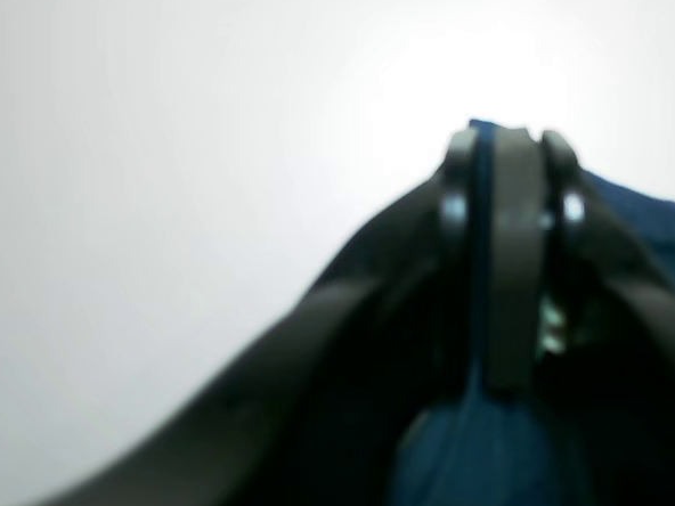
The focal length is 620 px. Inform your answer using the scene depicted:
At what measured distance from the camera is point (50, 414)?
0.136 m

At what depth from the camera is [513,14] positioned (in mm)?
137

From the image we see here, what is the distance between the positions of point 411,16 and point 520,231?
0.071 metres

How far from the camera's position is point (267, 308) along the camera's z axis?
0.132 meters

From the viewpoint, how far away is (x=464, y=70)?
0.447 feet

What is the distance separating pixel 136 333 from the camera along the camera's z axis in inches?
5.37

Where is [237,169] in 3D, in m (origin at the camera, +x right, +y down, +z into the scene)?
(-0.020, -0.018, 0.141)

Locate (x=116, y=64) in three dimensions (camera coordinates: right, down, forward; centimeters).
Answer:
(-4.7, -4.2, 15.1)

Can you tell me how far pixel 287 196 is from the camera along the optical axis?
5.40 inches

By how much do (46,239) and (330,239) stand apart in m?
0.057

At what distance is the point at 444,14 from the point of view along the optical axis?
0.140m

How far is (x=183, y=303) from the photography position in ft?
0.447

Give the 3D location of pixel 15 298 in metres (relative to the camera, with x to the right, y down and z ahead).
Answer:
(-0.061, 0.008, 0.142)

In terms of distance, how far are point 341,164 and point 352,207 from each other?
0.010 metres

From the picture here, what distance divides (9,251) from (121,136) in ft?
0.101

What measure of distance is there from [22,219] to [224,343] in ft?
0.162

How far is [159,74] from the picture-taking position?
0.149m
